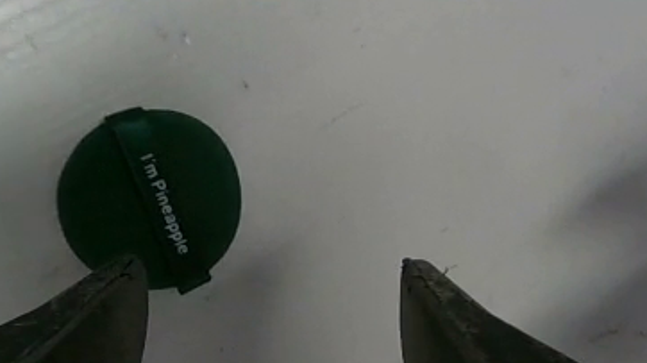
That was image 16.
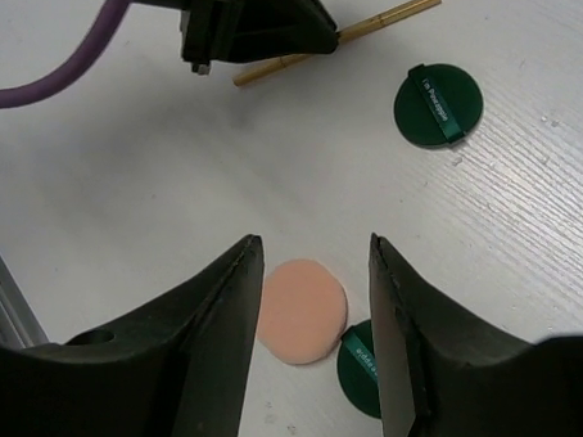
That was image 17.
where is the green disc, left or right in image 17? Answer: right
